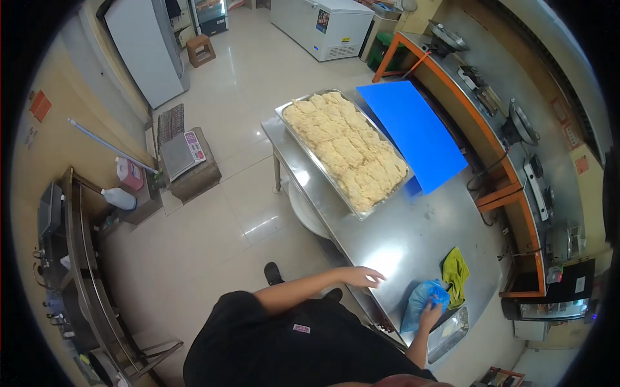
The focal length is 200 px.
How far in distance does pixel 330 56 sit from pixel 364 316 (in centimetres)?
316.6

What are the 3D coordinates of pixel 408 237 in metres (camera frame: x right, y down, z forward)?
(0.391, 0.174, 0.766)

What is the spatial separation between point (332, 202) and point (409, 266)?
1.394 ft

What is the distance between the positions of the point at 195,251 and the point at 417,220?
66.04 inches

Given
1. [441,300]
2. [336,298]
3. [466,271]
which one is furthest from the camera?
[336,298]

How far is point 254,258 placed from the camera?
1463 mm

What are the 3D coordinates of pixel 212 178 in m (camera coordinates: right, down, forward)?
(-0.878, -0.150, 1.538)

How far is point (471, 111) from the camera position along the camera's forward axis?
4.424 ft

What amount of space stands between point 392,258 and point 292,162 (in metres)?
0.56

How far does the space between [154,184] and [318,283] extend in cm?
187.0

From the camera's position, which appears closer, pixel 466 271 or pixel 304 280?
pixel 304 280

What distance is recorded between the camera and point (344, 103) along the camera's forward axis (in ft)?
2.55

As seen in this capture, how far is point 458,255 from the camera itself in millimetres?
760

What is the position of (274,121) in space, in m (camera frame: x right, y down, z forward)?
(-0.180, -0.325, 0.814)

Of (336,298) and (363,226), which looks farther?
(336,298)

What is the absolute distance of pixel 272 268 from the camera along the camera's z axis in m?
1.44

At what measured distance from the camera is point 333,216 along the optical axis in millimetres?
750

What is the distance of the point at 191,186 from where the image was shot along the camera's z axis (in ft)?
4.51

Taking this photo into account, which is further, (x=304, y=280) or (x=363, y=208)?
(x=363, y=208)

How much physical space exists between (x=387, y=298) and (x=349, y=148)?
0.60m

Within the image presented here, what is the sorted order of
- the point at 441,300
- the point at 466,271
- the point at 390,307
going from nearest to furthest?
the point at 441,300, the point at 390,307, the point at 466,271

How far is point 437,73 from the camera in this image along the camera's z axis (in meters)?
1.45

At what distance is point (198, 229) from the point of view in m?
1.50
